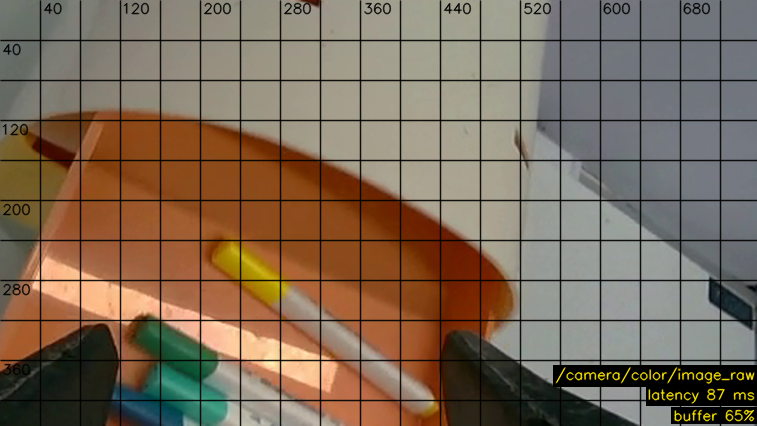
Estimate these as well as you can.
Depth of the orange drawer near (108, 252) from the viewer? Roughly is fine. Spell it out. Twenty-three centimetres.
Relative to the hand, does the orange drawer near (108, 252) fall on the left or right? Left.
